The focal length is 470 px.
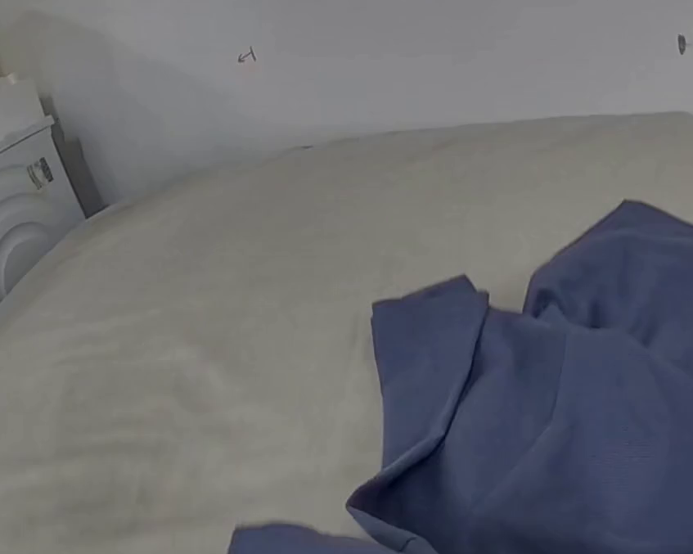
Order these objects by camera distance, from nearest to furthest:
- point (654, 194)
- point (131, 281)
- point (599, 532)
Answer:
point (599, 532), point (654, 194), point (131, 281)

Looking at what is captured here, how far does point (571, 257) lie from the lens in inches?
12.23

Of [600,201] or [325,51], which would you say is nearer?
[600,201]

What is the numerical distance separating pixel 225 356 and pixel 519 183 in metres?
0.38

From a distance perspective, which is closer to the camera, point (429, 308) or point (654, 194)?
point (429, 308)

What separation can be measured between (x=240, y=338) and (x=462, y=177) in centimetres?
35.5

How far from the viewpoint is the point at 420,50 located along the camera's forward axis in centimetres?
98.9

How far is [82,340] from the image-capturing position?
0.50 meters

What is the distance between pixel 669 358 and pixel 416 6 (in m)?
0.98

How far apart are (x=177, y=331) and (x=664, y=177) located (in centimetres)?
56.7

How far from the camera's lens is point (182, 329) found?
0.43 m

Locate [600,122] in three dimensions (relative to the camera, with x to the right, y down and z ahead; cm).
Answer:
(45.5, -32.8, 79.0)

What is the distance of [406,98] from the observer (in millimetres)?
1051

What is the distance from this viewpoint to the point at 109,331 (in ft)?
1.60

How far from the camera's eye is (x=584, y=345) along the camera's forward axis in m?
0.23

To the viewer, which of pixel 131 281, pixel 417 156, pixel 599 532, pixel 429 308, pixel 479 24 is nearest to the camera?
pixel 599 532

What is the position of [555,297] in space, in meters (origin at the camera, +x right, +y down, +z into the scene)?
(0.134, 0.009, 0.281)

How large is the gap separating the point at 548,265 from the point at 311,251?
248 mm

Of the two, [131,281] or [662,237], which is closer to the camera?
[662,237]

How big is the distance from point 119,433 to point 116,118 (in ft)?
4.01

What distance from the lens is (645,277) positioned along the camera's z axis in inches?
10.47

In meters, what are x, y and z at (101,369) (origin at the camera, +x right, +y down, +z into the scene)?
(-0.243, 0.072, 0.420)

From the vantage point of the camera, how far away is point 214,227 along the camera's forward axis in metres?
0.67
